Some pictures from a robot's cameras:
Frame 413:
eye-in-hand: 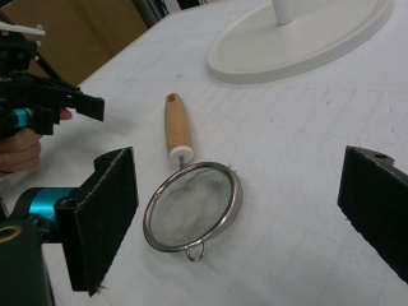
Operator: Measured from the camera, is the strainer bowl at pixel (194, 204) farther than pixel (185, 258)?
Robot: Yes.
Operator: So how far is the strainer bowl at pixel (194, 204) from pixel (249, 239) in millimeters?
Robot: 52 mm.
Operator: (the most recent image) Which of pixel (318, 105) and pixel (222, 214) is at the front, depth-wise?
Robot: Pixel (222, 214).
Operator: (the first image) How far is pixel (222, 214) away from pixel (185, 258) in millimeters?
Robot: 35 mm.
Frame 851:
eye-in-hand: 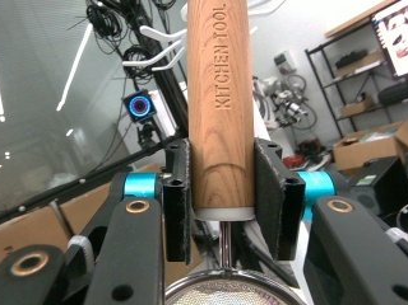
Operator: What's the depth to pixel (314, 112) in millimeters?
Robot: 2990 mm.
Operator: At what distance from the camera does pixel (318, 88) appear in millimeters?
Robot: 2874 mm.
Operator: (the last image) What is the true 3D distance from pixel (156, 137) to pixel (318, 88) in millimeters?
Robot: 2112 mm.
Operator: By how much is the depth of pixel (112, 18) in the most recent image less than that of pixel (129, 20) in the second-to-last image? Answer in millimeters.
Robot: 590 mm.
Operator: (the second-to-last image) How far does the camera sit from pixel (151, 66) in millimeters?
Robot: 462 mm.
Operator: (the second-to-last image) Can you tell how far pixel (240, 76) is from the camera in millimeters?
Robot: 281 mm.
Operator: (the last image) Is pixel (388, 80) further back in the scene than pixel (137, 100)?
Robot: Yes.
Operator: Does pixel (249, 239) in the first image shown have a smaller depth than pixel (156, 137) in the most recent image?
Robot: Yes.
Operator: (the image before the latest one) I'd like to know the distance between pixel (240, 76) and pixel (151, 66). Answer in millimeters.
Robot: 229 mm.
